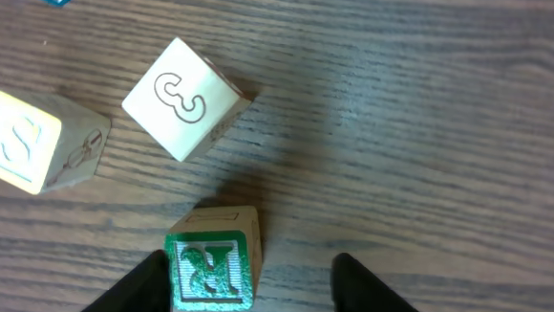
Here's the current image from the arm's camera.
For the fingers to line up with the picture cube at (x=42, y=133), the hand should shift 3 inches to the left.
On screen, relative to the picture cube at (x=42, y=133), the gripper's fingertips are lower.
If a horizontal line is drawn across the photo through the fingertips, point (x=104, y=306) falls below it.
